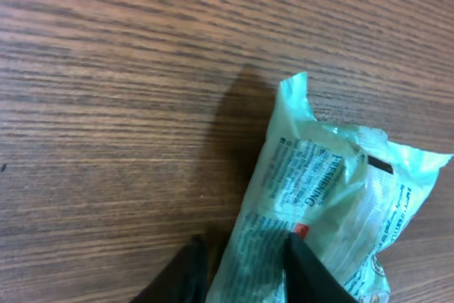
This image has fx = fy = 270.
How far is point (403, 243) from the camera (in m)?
0.162
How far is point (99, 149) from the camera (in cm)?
8.6
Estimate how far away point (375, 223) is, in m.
0.089
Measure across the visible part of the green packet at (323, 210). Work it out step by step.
Physical span: about 5.6 cm
Edge pixels: (249, 184), (397, 236)
Apparent span = sqrt((397 - 249)^2 + (236 - 184)^2) = 157 px
